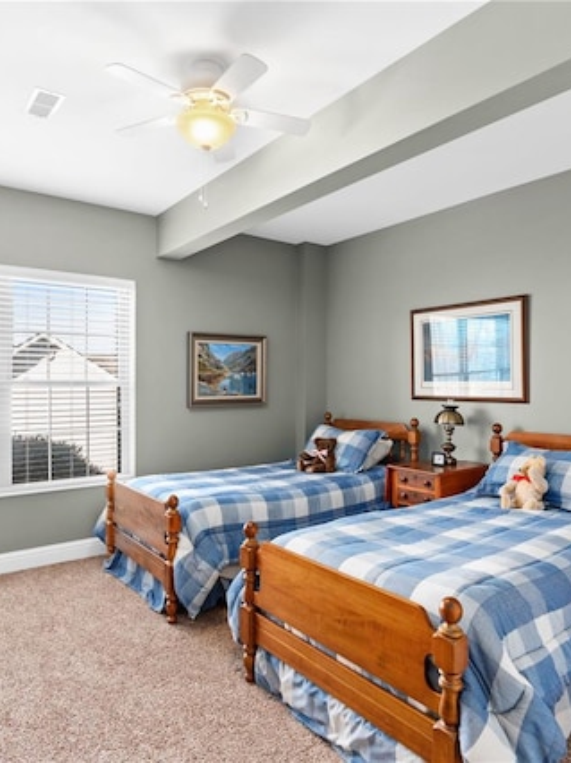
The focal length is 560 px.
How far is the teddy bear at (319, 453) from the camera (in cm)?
439.1
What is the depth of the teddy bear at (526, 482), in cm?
315.4
